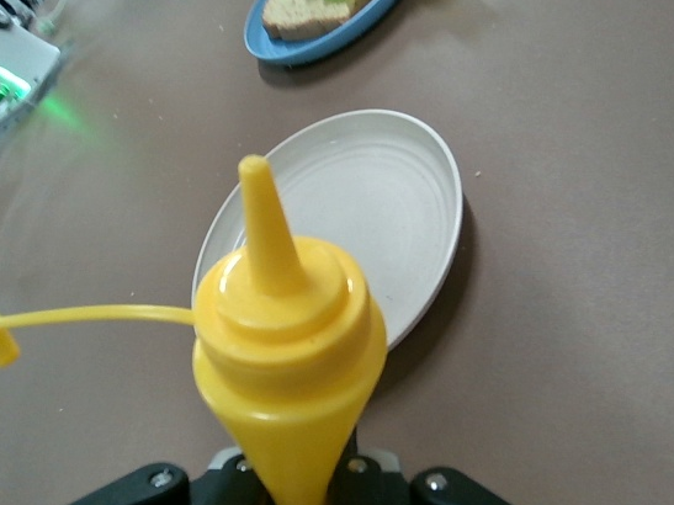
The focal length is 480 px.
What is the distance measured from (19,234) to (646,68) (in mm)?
711

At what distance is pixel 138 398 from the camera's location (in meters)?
0.353

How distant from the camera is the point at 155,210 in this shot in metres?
0.472

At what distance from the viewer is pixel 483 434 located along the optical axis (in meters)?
0.213

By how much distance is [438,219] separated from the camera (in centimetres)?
27.1

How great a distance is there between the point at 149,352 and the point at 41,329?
190mm

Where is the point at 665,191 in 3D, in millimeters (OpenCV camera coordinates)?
(155, -29, 220)

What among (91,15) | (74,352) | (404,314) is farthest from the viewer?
(91,15)

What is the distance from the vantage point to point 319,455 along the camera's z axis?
4.05 inches

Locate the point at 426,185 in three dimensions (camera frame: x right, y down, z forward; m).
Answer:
(0.054, -0.041, 0.288)

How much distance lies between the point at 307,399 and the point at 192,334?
282 millimetres

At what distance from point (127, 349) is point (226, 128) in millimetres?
227

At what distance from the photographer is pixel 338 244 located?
31.0 centimetres

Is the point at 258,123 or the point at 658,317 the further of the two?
the point at 258,123

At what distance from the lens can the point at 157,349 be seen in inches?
14.52

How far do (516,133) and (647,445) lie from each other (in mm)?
179

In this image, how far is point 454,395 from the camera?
0.229m

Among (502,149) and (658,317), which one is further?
(502,149)

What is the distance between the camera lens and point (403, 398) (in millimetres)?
242

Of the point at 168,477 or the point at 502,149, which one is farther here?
the point at 502,149

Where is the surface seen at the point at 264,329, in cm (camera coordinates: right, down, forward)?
(-1.3, 1.4, 8.8)

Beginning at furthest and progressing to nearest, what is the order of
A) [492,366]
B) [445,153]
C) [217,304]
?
[445,153], [492,366], [217,304]
